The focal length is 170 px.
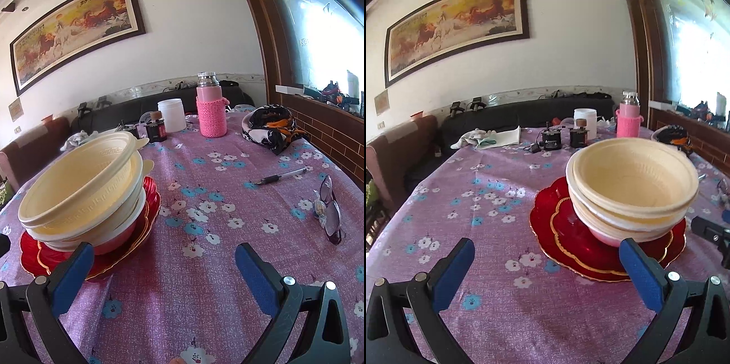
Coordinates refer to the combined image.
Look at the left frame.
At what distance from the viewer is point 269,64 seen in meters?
1.20

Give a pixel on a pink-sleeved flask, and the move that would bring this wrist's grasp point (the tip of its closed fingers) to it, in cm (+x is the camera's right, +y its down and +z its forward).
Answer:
(210, 112), offset (9.3, -23.2, 30.7)

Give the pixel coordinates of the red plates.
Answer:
(147, 216)

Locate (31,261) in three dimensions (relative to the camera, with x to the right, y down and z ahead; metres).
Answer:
(-0.175, 0.091, 0.127)

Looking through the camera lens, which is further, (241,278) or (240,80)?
(240,80)

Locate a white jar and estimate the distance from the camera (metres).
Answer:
[171, 115], 0.537 metres

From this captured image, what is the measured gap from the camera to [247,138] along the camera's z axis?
1.348 ft

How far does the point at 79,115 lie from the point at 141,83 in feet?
2.40

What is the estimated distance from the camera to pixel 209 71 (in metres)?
1.51

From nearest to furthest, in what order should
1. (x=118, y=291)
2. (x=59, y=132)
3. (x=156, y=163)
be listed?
(x=118, y=291), (x=156, y=163), (x=59, y=132)

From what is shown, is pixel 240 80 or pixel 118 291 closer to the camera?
pixel 118 291

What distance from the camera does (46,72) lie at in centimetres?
127.4

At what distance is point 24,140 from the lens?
99.1cm

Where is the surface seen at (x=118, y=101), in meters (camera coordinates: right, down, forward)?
(-0.658, -0.882, 1.629)

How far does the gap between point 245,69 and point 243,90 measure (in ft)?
0.84

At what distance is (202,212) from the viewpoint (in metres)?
0.23

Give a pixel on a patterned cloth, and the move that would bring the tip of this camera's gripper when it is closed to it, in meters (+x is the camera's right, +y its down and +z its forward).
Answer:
(270, 129), offset (0.225, -0.171, 0.230)

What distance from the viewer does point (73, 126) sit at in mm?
1493

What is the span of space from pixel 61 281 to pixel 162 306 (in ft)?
0.34

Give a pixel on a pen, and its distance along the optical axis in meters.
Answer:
(280, 177), 0.267 meters

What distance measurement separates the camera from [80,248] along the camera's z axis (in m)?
0.08

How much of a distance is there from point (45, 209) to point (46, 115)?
2298 millimetres
